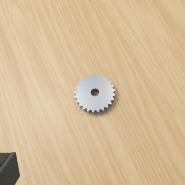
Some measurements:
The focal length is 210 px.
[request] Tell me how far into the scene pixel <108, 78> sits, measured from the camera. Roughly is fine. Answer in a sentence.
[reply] Measured from the camera, pixel <108, 78> is 21cm away.
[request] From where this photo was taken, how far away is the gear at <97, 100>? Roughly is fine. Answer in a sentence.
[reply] The range from the camera to the gear at <97, 100> is 19cm.
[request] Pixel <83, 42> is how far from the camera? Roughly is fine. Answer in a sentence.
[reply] The distance from the camera to pixel <83, 42> is 22cm.
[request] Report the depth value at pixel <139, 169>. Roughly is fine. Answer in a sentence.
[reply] In camera coordinates, pixel <139, 169> has a depth of 17cm.
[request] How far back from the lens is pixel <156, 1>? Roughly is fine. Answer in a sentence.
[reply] The range from the camera to pixel <156, 1> is 23cm.
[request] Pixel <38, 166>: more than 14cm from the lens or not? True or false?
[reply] True
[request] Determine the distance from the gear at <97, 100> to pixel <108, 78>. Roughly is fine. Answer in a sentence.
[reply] A string stretched from the gear at <97, 100> to pixel <108, 78> would measure 3cm.
